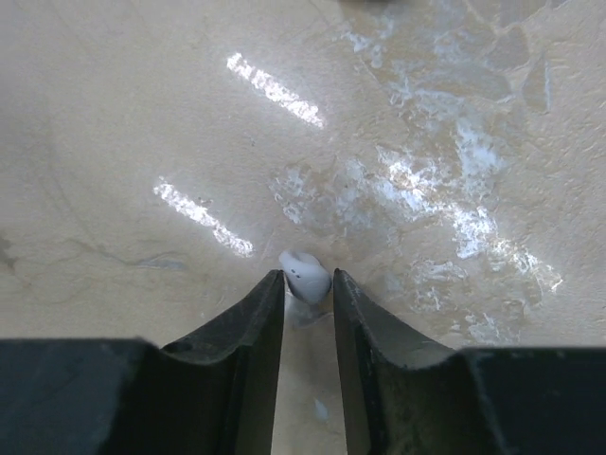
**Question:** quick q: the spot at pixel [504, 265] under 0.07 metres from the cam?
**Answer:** No.

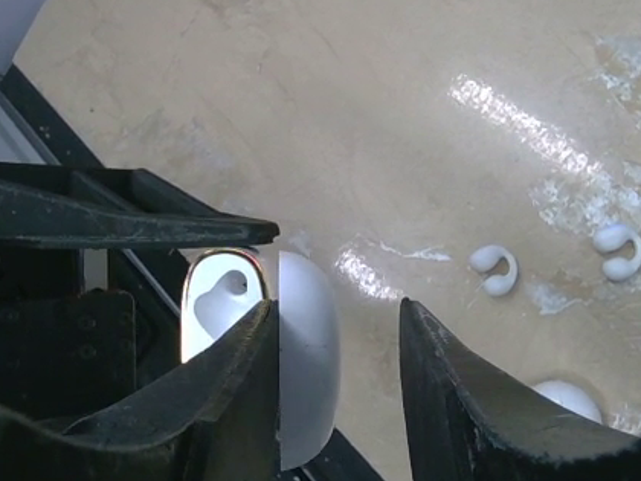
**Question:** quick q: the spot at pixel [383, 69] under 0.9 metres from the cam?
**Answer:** Yes.

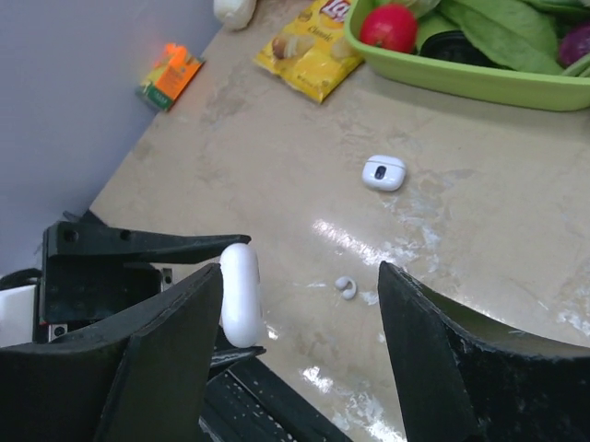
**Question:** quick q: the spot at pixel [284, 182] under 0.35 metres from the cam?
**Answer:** No.

